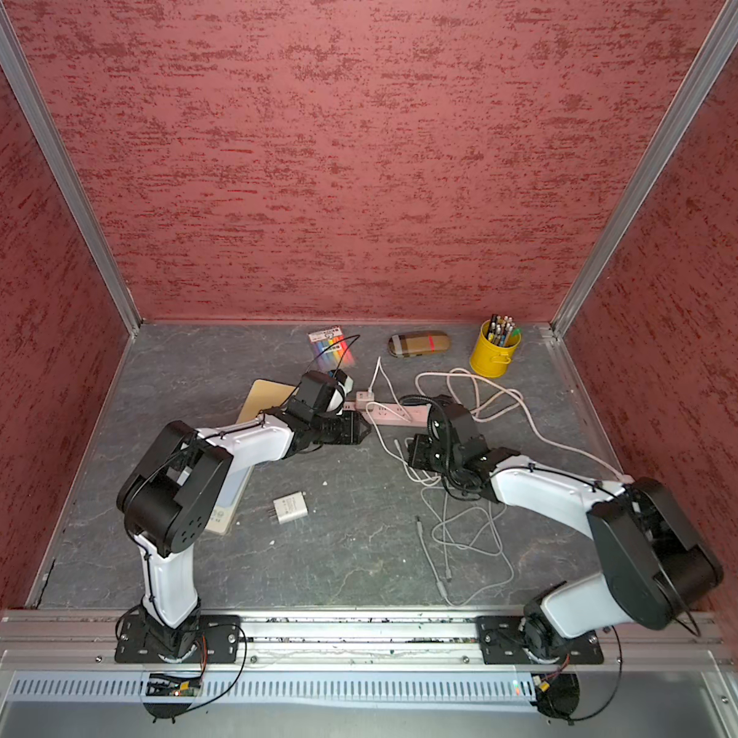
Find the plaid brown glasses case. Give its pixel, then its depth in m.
(400, 345), 1.144 m
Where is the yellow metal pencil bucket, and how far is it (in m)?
(489, 359), 1.070 m
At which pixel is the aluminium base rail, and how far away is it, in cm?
(66, 677), 99.3 cm
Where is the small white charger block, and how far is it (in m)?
(291, 507), 0.882 m
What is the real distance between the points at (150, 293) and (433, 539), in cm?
92.6
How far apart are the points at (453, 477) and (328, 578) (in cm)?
31.1
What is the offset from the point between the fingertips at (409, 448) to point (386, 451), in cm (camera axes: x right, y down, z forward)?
-4.1, 1.6, 5.0
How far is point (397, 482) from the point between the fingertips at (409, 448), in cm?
7.8
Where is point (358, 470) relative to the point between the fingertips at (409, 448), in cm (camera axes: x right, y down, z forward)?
-10.6, 5.1, 2.6
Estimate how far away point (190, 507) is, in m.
0.493
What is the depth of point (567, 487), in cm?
54.2
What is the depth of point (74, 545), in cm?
85.7
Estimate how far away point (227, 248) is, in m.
1.076
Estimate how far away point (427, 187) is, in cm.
94.9
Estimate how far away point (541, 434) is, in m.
1.014
